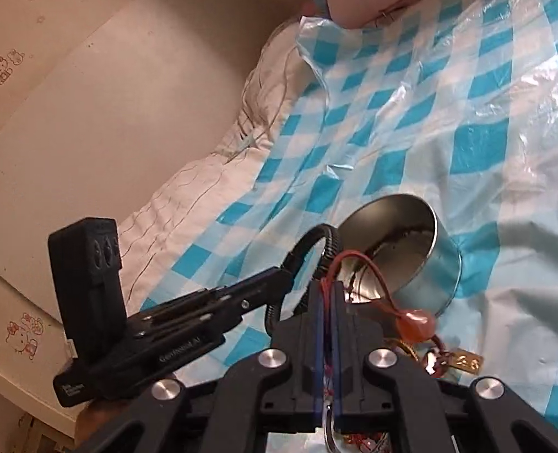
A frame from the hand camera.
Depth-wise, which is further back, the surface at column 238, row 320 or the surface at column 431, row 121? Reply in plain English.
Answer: Out of the surface at column 238, row 320 and the surface at column 431, row 121, the one further from the camera is the surface at column 431, row 121.
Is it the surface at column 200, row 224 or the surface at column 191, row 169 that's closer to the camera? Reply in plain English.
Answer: Of the two, the surface at column 200, row 224 and the surface at column 191, row 169, the one nearest the camera is the surface at column 200, row 224.
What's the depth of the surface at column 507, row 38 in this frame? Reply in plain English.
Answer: The estimated depth of the surface at column 507, row 38 from the camera is 30.6 cm.
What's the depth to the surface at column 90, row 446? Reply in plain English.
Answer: The surface at column 90, row 446 lies at roughly 5.2 cm from the camera.
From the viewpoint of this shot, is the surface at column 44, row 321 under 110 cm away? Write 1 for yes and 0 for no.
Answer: 1
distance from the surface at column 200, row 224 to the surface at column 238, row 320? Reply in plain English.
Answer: The Euclidean distance from the surface at column 200, row 224 to the surface at column 238, row 320 measures 37.4 cm.
